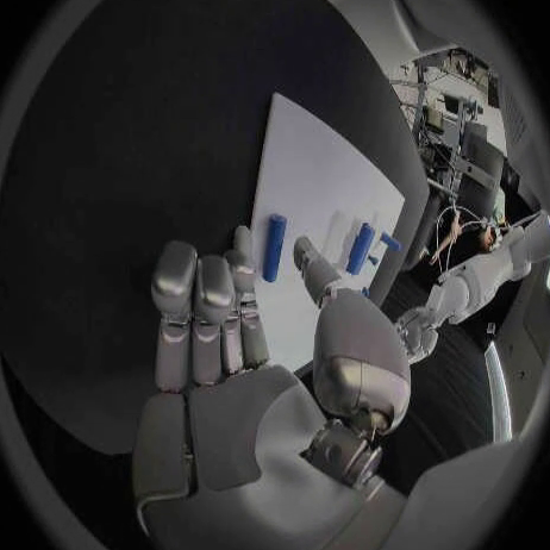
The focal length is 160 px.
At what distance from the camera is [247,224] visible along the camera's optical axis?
0.141 m

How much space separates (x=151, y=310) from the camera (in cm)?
12.5

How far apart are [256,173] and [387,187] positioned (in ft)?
0.815

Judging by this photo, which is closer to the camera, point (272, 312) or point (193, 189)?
point (193, 189)

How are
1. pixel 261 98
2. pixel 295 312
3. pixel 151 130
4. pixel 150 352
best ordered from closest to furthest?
pixel 151 130, pixel 261 98, pixel 150 352, pixel 295 312

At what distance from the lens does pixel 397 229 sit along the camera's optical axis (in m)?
0.365

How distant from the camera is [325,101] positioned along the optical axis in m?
0.114

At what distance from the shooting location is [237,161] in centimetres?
11.1

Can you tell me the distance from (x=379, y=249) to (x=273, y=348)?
28.5 centimetres

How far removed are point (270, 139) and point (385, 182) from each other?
0.226m

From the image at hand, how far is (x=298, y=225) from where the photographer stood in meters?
0.163

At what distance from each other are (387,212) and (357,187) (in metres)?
0.143

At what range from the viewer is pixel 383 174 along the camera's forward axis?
8.51 inches

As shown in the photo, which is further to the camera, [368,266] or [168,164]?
[368,266]

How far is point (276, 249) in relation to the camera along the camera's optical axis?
5.55 inches

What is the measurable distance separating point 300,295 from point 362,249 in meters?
0.103

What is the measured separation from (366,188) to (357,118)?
8.2cm

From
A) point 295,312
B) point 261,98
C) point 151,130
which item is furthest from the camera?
point 295,312

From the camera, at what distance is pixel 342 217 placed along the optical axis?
0.640ft

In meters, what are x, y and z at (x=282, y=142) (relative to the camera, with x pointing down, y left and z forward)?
(-0.087, -0.007, 0.114)

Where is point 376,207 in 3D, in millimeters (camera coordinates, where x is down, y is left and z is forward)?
(-92, -176, 235)

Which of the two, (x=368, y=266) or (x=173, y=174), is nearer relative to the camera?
(x=173, y=174)

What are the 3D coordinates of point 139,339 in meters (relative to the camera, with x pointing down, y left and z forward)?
(0.056, 0.144, 0.129)
